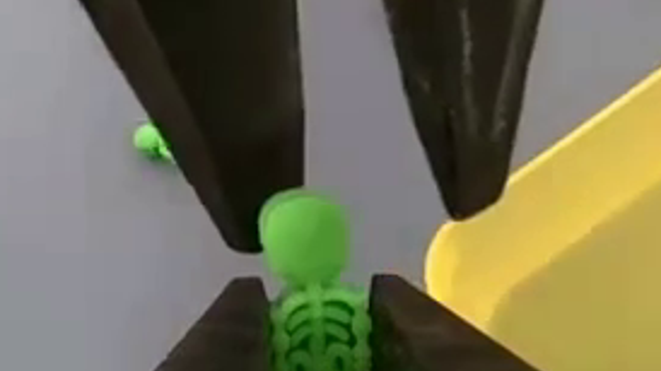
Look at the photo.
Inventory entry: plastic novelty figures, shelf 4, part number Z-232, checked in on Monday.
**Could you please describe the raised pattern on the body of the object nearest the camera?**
It has raised, curved bands resembling ribs on either side of a central spine.

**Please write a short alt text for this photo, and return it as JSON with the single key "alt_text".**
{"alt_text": "Dark gripper fingers around a green skeleton figure, with a yellow object to the right and another small green item on a grey surface."}

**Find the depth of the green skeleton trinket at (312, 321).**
Its depth is about 9.9 cm.

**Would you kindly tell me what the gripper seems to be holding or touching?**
The gripper seems to be holding a green skeleton figure between its lower dark jaws.

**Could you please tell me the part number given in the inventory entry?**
The part number given in the entry is Z-232.

